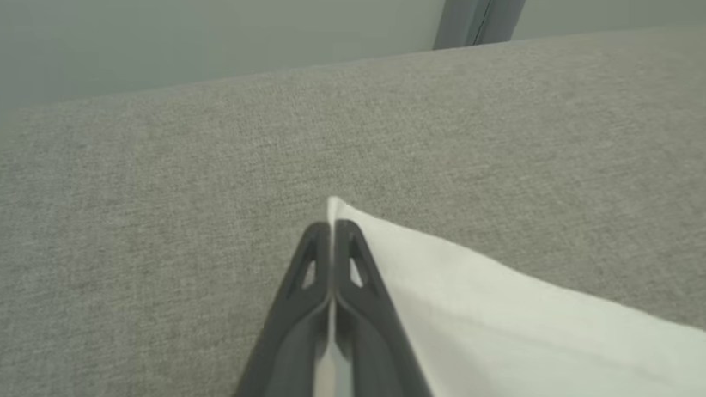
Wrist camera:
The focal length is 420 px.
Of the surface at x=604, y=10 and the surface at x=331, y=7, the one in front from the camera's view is the surface at x=331, y=7.
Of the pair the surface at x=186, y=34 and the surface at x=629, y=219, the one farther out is the surface at x=186, y=34.
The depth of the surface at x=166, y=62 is 47.1 cm.
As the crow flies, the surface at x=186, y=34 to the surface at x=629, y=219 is 45.2 cm.
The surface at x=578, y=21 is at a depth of 61.0 cm.
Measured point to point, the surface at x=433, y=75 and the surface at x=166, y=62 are 38.0 cm apart.
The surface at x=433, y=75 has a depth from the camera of 20.7 cm.
